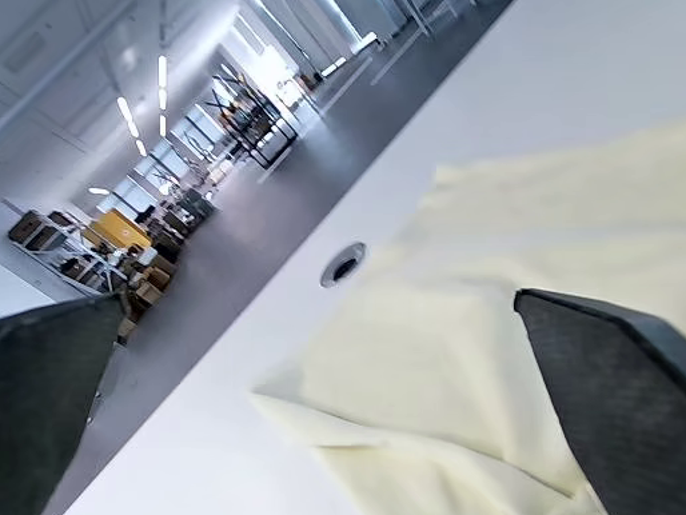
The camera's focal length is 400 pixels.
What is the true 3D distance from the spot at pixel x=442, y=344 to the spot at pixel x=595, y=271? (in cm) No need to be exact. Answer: Somewhere around 10 cm.
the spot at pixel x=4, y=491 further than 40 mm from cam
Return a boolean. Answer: true
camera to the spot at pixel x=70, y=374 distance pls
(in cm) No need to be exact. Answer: 8 cm.
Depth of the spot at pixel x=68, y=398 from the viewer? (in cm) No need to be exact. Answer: Around 7 cm.
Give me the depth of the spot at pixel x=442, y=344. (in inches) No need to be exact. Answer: About 10 in from the camera.
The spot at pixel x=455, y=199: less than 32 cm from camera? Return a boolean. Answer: false
